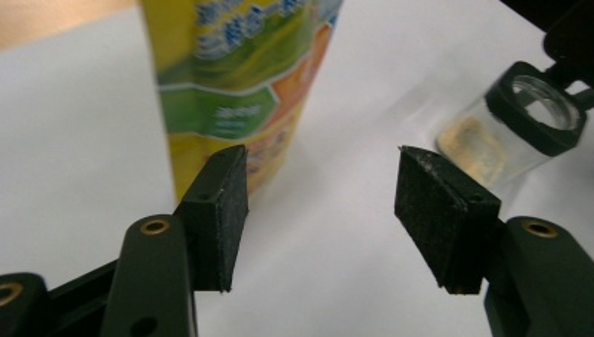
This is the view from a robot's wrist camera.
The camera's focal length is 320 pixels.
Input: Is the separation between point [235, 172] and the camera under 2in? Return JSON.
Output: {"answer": false}
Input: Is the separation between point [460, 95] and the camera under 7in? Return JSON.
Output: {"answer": false}
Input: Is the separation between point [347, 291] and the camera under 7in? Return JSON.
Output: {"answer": false}
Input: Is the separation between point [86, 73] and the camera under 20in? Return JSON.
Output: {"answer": true}
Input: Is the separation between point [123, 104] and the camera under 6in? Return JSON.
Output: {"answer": false}
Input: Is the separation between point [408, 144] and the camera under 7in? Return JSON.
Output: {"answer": false}
